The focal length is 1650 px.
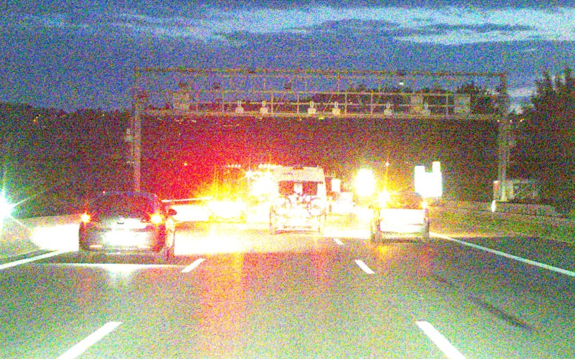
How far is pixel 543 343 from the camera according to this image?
16309 millimetres

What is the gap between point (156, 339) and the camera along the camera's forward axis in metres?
16.4

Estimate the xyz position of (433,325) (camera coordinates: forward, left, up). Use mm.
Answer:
(18282, -1622, -1603)

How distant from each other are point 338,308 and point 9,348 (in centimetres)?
631

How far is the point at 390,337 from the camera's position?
16.8m

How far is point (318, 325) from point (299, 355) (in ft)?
10.9

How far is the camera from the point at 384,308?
68.6ft

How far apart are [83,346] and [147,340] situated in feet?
3.44

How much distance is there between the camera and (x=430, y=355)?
1502 cm

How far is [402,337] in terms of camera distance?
55.3 feet

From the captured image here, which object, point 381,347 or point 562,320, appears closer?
point 381,347

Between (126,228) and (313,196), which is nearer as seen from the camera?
(126,228)

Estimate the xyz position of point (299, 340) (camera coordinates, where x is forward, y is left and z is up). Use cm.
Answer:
(1641, -12, -160)

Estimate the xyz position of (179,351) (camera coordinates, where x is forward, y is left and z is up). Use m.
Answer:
(15.30, 1.00, -1.59)

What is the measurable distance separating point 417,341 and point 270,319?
114 inches

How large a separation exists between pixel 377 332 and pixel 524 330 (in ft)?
5.29

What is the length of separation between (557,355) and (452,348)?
105 centimetres

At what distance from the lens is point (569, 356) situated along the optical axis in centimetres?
1521

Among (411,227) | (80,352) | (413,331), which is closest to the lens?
(80,352)

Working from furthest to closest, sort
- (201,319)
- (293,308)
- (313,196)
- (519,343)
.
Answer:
1. (313,196)
2. (293,308)
3. (201,319)
4. (519,343)

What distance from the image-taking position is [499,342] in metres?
16.5

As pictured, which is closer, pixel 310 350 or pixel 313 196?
pixel 310 350

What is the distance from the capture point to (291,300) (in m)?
22.5
